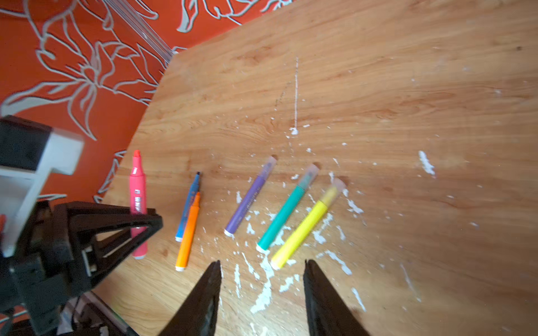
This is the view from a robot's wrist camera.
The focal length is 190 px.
Seen from in front of a backlit sign showing this photo, does the yellow pen located at 296,239 appear to the right or left of the blue pen located at 195,187?
right

Reading the picture like a line of English text, which of the yellow pen located at 296,239 or the blue pen located at 195,187 would you reach last?
the yellow pen

If pixel size alone were used to judge real size, would that method overestimate or underestimate the blue pen located at 195,187 relative to the yellow pen located at 296,239?
underestimate

